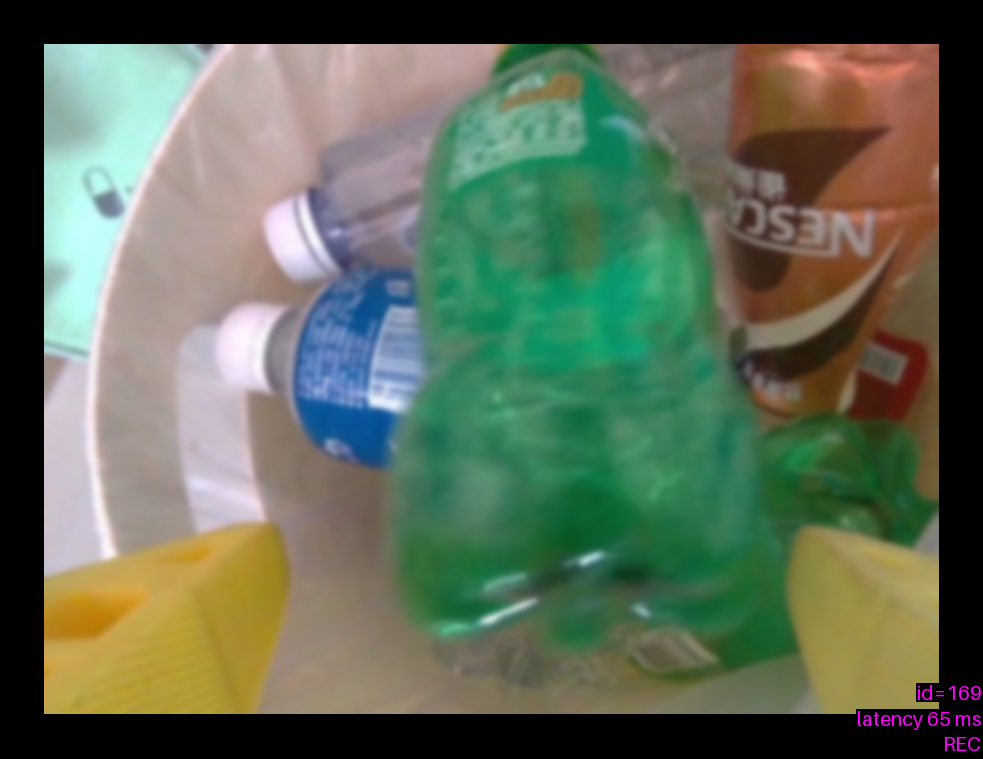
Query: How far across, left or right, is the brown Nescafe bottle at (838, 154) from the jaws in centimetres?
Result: Right: 6.6 centimetres.
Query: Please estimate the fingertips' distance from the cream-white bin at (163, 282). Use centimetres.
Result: 15.8 centimetres.
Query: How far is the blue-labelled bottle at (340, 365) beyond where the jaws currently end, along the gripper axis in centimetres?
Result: 8.5 centimetres.
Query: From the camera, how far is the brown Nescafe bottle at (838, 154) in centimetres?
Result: 13.8 centimetres.
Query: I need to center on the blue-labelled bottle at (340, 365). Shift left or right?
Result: Left.
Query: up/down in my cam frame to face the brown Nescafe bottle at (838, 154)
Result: Up.
